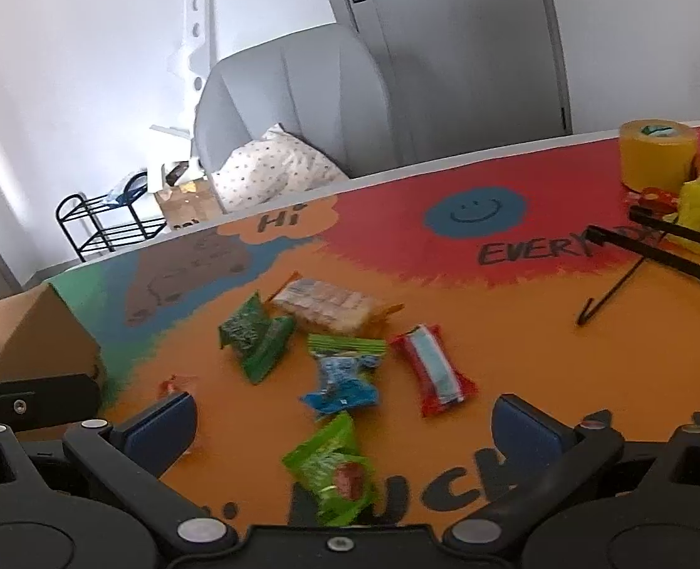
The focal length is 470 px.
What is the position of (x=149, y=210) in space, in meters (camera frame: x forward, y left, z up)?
(2.060, 0.947, 0.349)

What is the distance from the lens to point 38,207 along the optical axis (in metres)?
2.362

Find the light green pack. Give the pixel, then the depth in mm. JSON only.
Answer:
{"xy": [334, 469], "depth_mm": 218}

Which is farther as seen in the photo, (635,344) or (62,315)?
(62,315)

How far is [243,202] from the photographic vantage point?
100.6cm

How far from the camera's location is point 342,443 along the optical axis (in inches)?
9.29

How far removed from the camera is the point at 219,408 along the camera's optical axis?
31.3 centimetres

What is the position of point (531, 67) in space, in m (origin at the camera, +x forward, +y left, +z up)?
(1.711, -0.761, 0.904)

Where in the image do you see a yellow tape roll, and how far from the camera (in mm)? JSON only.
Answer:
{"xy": [657, 153], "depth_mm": 334}

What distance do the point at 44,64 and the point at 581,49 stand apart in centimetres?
245.3

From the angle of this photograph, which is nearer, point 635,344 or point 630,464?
point 630,464

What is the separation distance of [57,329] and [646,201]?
492mm

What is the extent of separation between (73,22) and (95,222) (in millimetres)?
1087

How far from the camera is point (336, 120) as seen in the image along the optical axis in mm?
1038

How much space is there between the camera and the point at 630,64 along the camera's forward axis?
41.98 inches

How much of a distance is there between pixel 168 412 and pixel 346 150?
3.298 ft

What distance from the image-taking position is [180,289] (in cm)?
47.0

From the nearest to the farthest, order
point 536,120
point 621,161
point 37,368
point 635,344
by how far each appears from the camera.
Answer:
point 635,344, point 37,368, point 621,161, point 536,120

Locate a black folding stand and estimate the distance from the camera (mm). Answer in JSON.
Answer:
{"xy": [695, 267], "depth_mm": 257}

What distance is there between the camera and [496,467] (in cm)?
21.9
